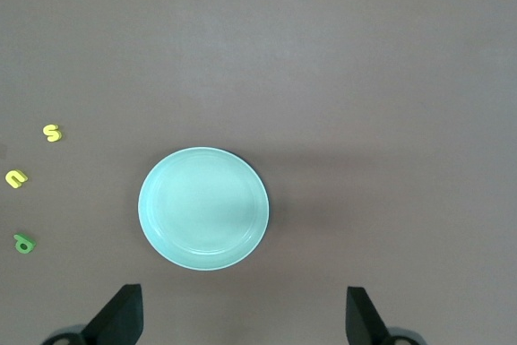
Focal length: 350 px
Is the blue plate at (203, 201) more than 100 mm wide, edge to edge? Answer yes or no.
Yes.
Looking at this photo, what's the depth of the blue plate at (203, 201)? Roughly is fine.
547 mm.
